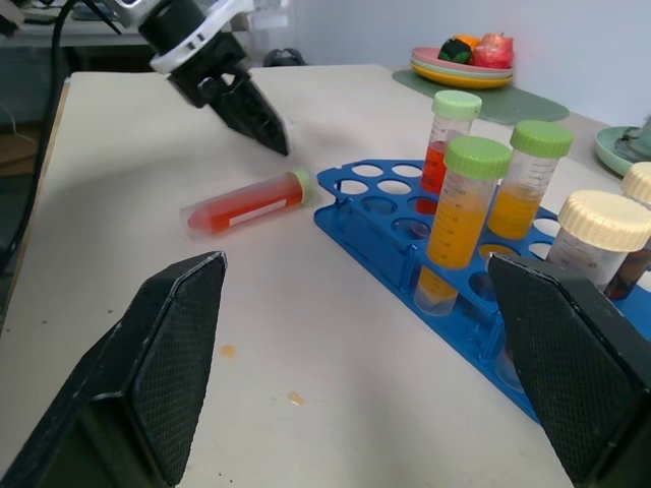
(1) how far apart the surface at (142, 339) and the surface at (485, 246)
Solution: About 246 millimeters
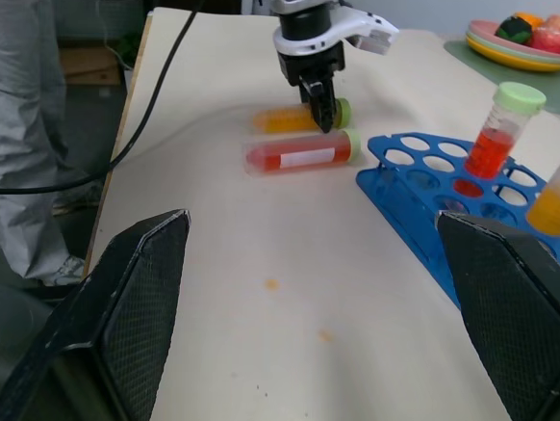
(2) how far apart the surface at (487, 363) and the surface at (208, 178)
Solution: About 290 millimeters
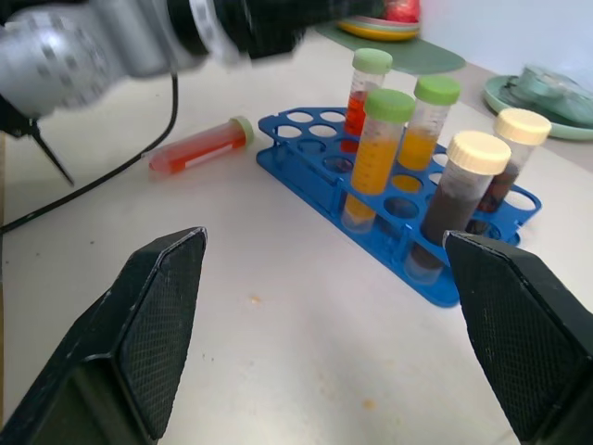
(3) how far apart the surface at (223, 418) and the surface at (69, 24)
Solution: About 232 millimeters
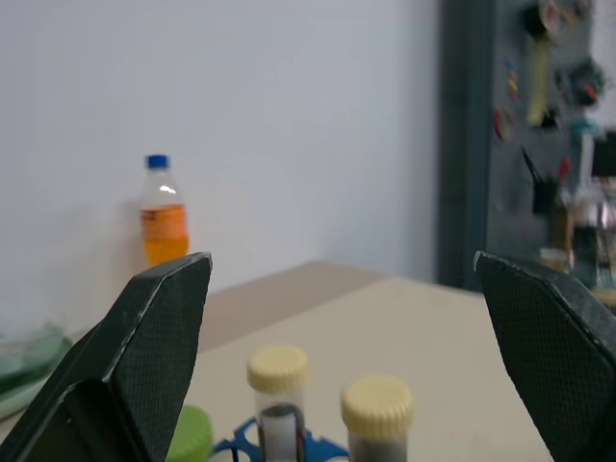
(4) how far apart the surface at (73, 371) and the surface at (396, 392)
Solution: About 149 millimeters
